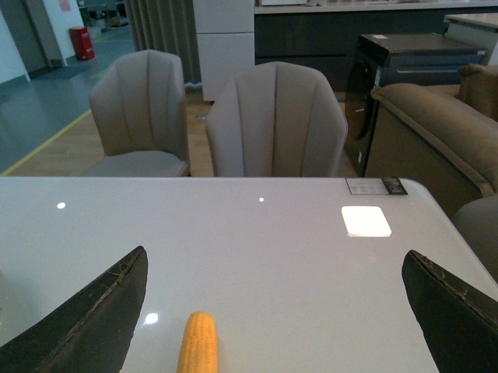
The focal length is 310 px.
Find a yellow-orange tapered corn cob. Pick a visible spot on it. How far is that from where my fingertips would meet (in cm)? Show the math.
Where the fingertips would meet: at (273, 259), depth ≈ 10.0 cm
Yellow-orange tapered corn cob: at (198, 357), depth ≈ 35.3 cm
Ahead = object depth - fingertip depth = 35.3 - 10.0 = 25.3 cm
Right of the fingertips ≈ -6.7 cm
Down from the fingertips ≈ 17.0 cm
Straight-line distance = √(ahead² + right² + down²) = √(25.3² + (-6.7)² + 17.0²) = 31.2 cm
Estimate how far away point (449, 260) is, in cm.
55.8
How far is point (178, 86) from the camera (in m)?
1.303
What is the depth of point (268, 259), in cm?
57.1
